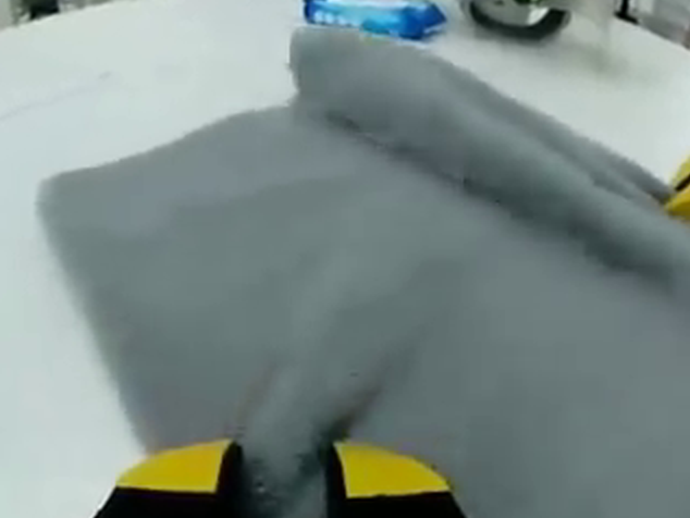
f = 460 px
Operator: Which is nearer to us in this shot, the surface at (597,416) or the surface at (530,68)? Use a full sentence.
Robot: In the depth comparison of the surface at (597,416) and the surface at (530,68), the closer one is the surface at (597,416).
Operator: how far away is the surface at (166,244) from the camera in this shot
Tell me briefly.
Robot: The depth of the surface at (166,244) is 7.1 inches.
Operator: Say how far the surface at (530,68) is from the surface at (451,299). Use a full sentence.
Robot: The direct distance between the surface at (530,68) and the surface at (451,299) works out to 17.3 inches.
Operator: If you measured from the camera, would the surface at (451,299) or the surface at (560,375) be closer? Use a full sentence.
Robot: The nearer to the camera, of the surface at (451,299) and the surface at (560,375), is the surface at (560,375).
